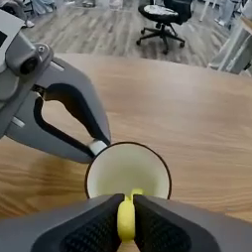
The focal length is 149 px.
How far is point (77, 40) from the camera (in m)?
1.950
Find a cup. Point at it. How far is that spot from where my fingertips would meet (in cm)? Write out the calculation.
Where the fingertips would meet: at (120, 190), depth ≈ 10.7 cm
Cup: at (127, 171), depth ≈ 13.6 cm
Forward = object depth - fingertip depth = 13.6 - 10.7 = 2.9 cm
Right of the fingertips ≈ 0.4 cm
Down from the fingertips ≈ -0.5 cm
Distance = √(forward² + right² + down²) = √(2.9² + 0.4² + (-0.5)²) = 3.0 cm
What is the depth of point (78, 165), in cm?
23.0
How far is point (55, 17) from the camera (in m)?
2.448
